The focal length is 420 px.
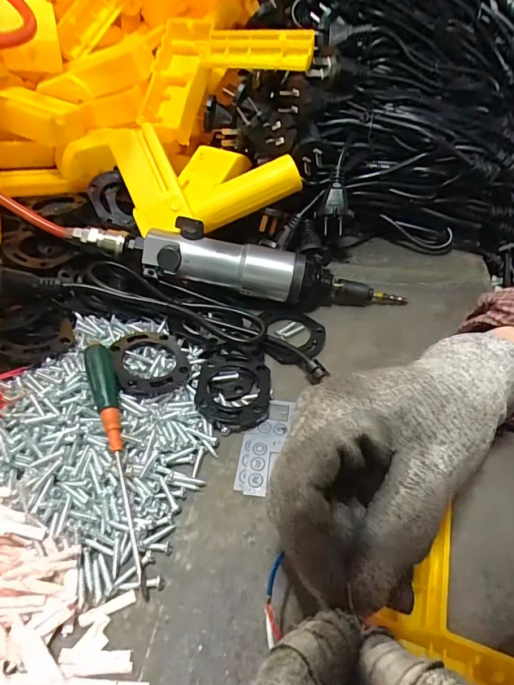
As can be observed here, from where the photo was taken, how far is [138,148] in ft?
1.197

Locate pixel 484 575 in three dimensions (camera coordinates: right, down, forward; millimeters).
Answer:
(115, 118, 215)

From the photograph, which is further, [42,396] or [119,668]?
[42,396]

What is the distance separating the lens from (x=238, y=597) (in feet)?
0.696

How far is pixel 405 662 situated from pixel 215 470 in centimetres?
15.2

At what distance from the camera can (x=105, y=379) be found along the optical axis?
0.266 meters

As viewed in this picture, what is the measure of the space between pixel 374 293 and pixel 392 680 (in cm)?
27.2

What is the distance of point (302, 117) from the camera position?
359 mm

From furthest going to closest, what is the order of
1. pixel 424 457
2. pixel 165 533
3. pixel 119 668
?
pixel 165 533, pixel 119 668, pixel 424 457

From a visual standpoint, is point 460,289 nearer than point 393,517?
No

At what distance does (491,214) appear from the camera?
39.9 centimetres

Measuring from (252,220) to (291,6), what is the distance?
250mm

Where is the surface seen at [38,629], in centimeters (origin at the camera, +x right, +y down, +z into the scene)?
(-10.2, 13.4, 19.8)

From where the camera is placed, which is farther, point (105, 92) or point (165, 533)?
point (105, 92)

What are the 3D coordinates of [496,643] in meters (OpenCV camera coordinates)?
(0.110, 0.139, 0.195)

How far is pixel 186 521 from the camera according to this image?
240 mm

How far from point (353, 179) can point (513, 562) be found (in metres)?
0.317

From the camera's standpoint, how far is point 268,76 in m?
0.394

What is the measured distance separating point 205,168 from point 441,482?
33.5 centimetres

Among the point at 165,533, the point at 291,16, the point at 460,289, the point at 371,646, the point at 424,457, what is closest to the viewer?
the point at 371,646

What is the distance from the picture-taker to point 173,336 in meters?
0.319

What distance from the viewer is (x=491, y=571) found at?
216 mm

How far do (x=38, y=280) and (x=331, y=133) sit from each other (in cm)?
27.8
